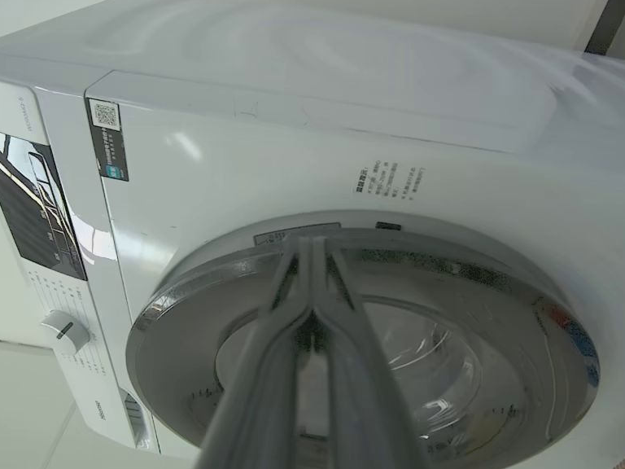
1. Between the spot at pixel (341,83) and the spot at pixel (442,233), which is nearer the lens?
spot at pixel (442,233)
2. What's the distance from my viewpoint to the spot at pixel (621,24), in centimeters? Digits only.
74.8
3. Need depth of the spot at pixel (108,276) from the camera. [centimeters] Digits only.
40.0
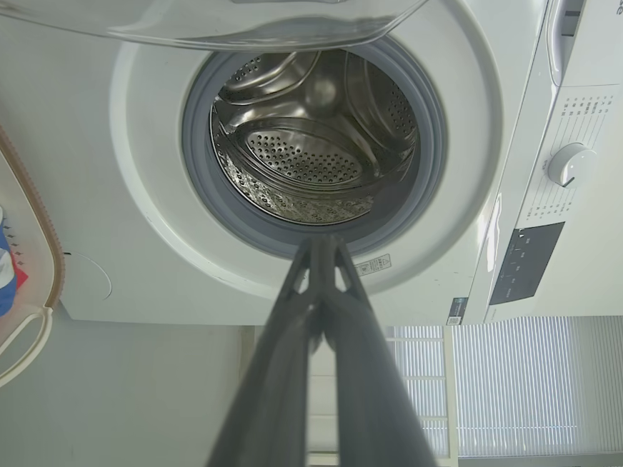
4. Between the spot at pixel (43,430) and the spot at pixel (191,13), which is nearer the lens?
spot at pixel (191,13)
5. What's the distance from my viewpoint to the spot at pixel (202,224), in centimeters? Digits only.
53.6
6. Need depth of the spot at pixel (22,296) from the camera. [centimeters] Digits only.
46.7
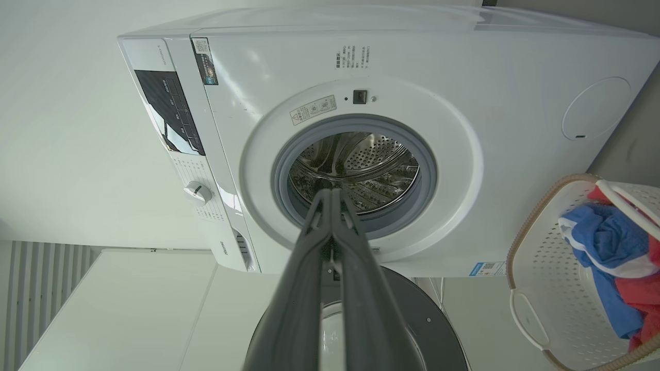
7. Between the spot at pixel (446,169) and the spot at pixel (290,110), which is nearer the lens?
spot at pixel (290,110)
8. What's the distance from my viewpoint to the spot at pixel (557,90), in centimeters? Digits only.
38.2
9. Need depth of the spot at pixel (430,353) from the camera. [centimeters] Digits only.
52.1
